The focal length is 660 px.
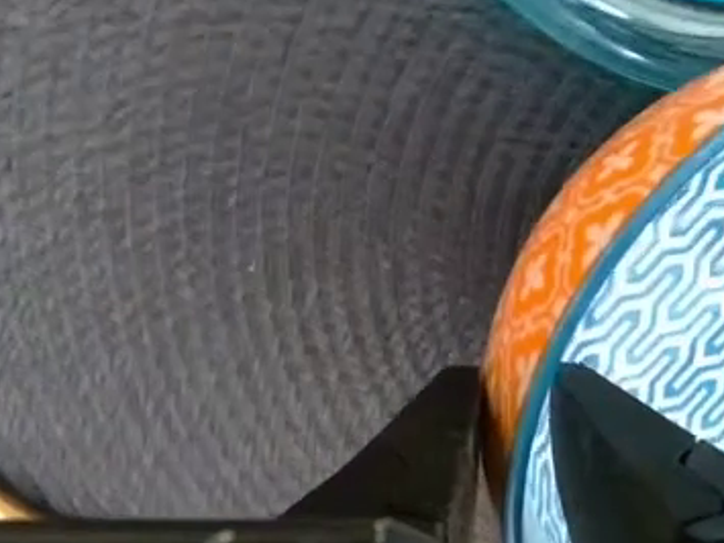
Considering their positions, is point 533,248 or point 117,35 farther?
point 117,35

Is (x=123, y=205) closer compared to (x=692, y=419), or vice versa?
(x=692, y=419)

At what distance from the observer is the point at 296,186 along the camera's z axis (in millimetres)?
134

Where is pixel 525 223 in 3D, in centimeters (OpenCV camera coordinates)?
(3.5, -1.0, 13.6)

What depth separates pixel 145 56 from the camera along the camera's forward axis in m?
0.127

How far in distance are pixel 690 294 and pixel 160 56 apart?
0.342 feet

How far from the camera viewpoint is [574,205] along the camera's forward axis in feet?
0.298

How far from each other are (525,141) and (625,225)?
5.6cm

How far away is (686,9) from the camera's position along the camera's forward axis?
4.78 inches

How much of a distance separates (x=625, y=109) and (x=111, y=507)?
143 mm

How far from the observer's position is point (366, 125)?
13.0cm

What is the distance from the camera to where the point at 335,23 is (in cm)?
12.4

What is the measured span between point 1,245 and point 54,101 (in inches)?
1.21

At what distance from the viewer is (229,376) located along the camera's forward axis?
0.485ft

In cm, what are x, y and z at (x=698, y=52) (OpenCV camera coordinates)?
(6.8, -4.4, 12.4)

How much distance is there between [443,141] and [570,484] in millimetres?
71

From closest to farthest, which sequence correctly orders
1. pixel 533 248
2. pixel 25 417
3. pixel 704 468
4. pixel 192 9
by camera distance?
pixel 704 468, pixel 533 248, pixel 192 9, pixel 25 417

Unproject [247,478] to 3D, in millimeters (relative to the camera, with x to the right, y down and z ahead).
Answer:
(-25, 47, 156)

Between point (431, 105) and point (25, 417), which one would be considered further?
point (25, 417)

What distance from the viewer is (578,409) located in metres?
0.085

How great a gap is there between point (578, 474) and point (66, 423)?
0.370ft

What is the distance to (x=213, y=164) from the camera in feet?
0.435

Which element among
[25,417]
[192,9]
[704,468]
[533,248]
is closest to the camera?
[704,468]
